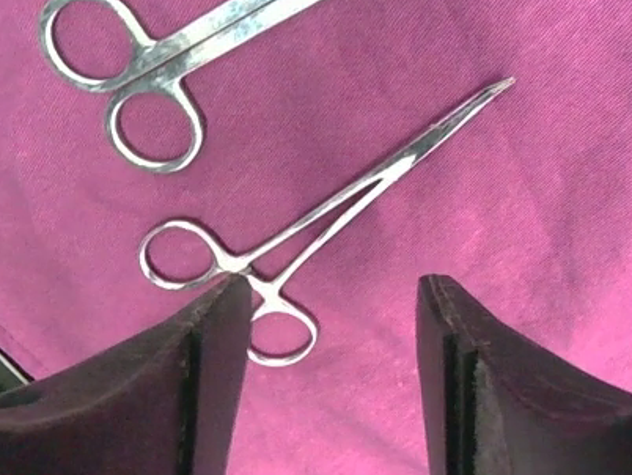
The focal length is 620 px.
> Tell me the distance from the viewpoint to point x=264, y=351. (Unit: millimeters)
213 millimeters
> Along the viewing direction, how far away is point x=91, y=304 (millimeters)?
212 millimeters
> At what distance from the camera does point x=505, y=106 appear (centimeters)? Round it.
15 centimeters
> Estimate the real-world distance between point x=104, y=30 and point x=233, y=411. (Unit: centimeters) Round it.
10 centimeters
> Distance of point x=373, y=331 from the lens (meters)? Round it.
0.20 meters
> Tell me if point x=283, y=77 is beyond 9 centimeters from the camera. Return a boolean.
true
